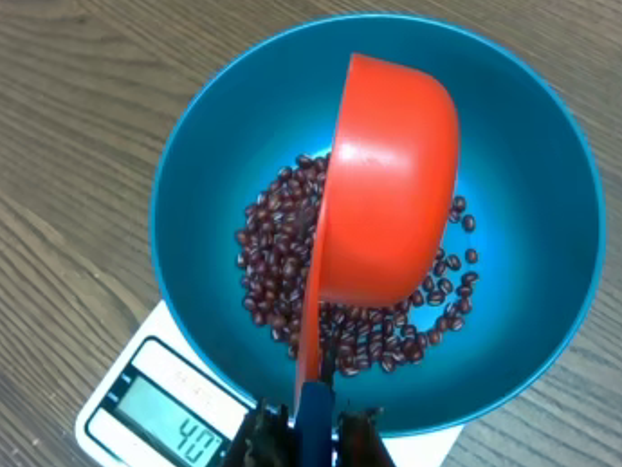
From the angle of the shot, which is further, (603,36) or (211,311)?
(603,36)

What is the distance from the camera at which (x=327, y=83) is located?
269 mm

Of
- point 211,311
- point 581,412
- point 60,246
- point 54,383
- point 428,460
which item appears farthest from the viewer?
point 60,246

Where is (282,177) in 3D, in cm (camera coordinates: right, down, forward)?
(-1.4, -2.7, 28.7)

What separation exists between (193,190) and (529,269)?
0.480ft

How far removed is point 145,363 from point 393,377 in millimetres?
120

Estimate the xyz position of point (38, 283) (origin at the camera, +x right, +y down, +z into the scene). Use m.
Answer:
(-0.149, 0.028, 0.324)

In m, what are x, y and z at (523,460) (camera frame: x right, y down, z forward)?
(0.102, 0.109, 0.277)

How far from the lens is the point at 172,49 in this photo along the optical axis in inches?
14.65

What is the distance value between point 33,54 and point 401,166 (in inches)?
13.16

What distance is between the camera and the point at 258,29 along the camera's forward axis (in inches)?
14.70

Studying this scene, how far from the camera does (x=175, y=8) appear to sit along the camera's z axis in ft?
1.257

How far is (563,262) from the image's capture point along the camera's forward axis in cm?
22.4

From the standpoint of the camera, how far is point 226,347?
0.227 meters

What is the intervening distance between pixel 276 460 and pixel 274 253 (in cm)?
20.1

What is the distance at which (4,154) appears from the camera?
35.4cm

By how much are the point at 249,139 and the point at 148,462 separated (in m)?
0.156

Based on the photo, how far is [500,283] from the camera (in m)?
0.259

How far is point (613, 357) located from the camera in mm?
289

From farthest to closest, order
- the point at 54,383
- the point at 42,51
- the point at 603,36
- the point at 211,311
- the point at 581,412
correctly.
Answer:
1. the point at 42,51
2. the point at 603,36
3. the point at 54,383
4. the point at 581,412
5. the point at 211,311

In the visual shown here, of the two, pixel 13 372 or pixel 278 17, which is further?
pixel 278 17

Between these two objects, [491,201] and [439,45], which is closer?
[439,45]
